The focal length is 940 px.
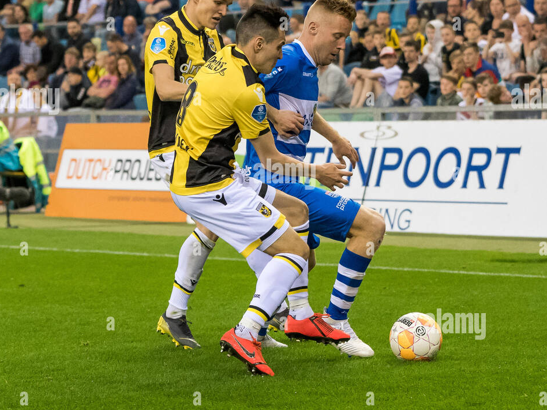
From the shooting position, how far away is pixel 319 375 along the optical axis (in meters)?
5.46

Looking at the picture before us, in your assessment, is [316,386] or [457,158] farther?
[457,158]

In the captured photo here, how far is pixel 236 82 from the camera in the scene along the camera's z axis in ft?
17.7

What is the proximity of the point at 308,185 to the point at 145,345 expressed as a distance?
1566 millimetres

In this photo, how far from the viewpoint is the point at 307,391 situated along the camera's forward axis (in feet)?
16.6

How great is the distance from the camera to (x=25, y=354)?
20.2 feet

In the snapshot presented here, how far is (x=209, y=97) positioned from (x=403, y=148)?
7695 millimetres

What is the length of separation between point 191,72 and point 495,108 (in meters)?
6.48

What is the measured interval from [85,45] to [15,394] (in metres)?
16.1

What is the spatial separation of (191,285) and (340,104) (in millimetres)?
9258

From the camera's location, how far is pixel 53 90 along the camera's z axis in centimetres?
2048

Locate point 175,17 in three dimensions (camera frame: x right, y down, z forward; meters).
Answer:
(-0.71, -1.37, 6.86)

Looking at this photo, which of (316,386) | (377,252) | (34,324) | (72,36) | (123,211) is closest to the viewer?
(316,386)

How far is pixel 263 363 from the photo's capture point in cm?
544

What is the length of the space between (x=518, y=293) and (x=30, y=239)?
24.5 feet

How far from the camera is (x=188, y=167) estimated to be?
18.4ft

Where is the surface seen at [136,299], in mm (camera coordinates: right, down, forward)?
(-1212, 837, 8370)

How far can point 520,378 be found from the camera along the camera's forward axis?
5.27 m

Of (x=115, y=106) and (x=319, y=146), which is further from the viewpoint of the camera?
(x=115, y=106)

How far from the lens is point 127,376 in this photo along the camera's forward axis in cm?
553

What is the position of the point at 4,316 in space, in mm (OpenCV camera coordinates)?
(-2169, 897, 7635)

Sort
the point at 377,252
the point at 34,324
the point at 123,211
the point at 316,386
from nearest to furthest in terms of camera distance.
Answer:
the point at 316,386
the point at 34,324
the point at 377,252
the point at 123,211

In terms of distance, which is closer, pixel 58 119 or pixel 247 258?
pixel 247 258
